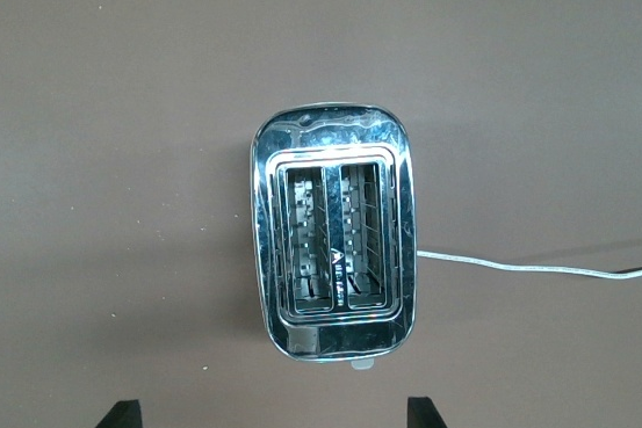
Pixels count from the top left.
**Question:** In the approach direction, what's the distance between the fingertips and the toaster near (336, 247)? Give it in cm. A rough figure will do. Format: JSON
**Answer:** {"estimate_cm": 28}

**Question:** Up or down from the gripper's aim in the wrist cam: how far to the toaster near (336, 247)? Give it in cm. A rough figure will do. Format: JSON Count up as positive.
**Answer:** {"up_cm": 2}

**Question:** Do we move right or left to line up with the toaster near (336, 247)? Format: JSON
**Answer:** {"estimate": "right"}

